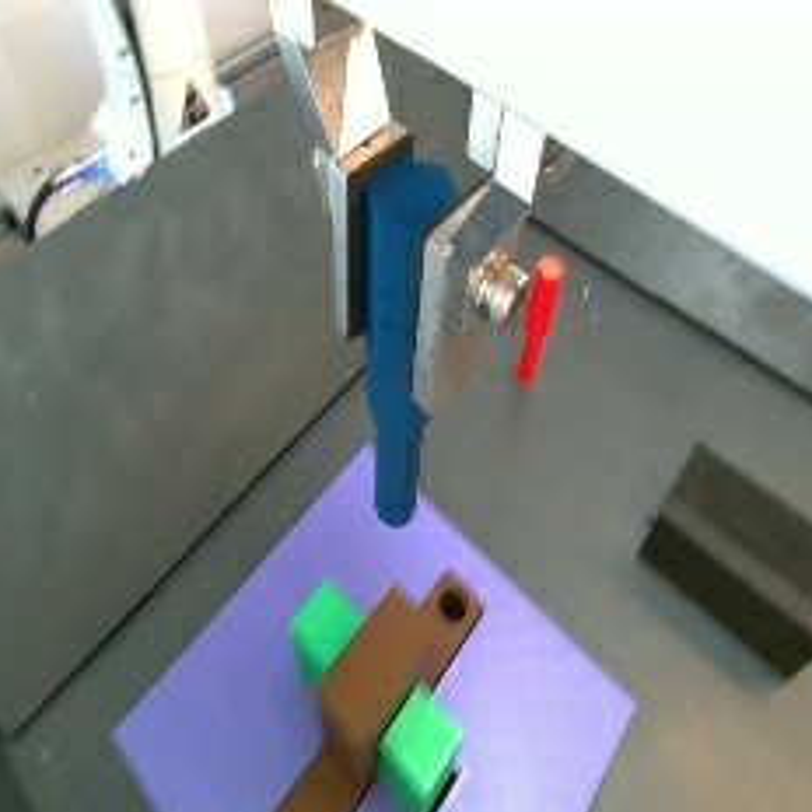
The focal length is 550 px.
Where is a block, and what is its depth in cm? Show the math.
Location: (418, 757)
Edge pixels: (393, 793), (447, 712)
Apparent span = √((447 − 393)² + (793 − 712)²) = 97 px
Actual span ≈ 5.1 cm
Distance = focal length × actual span ÷ apparent span = 550 × 5.1 ÷ 97 = 28.9 cm
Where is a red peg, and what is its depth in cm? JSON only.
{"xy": [551, 267], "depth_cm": 46.3}
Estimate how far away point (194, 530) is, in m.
0.448
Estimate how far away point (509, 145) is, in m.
0.096
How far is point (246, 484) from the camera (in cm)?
47.3
